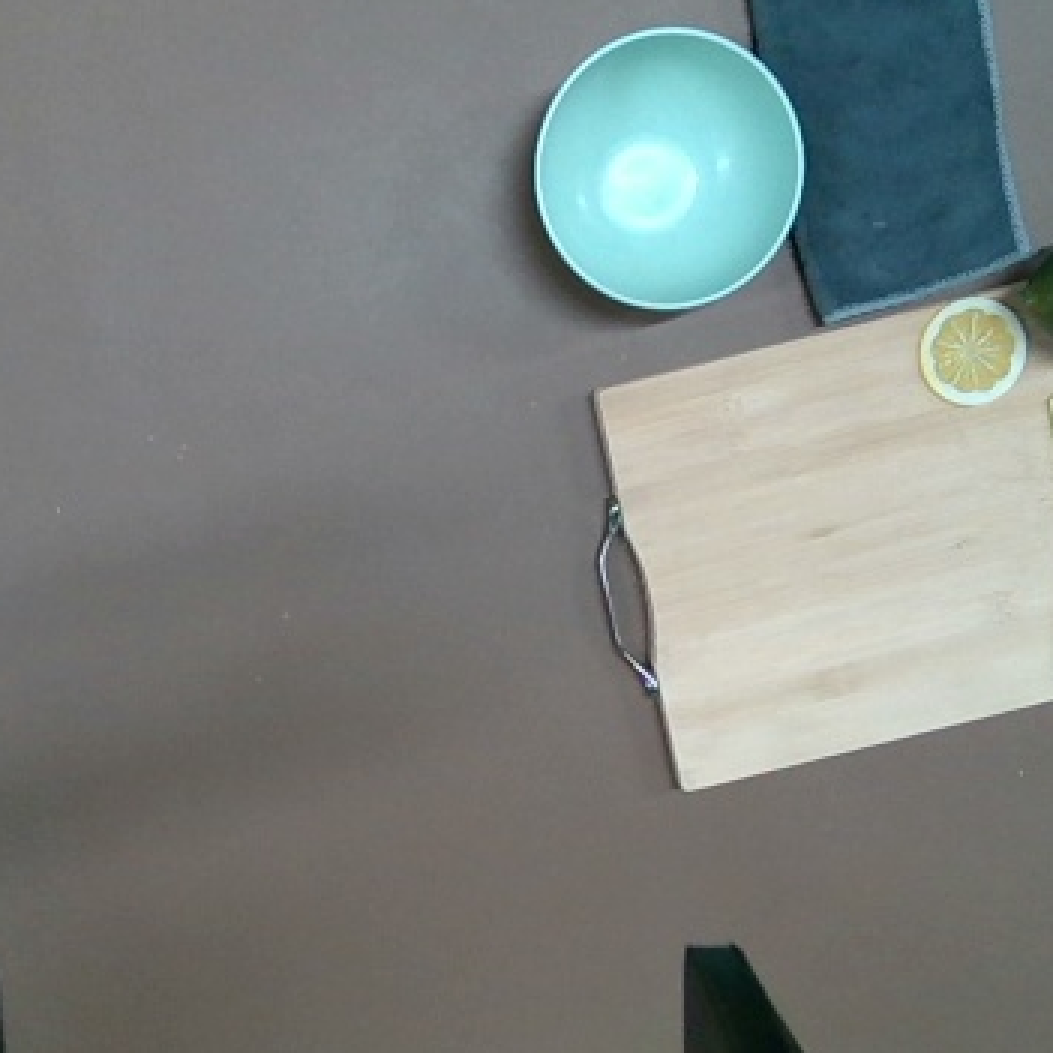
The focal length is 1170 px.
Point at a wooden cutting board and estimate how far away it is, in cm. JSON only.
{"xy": [868, 556], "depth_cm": 64.5}
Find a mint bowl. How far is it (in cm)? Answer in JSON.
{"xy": [667, 166], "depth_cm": 60.4}
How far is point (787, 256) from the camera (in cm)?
62.6
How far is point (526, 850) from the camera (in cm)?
67.6
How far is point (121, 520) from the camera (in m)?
0.634
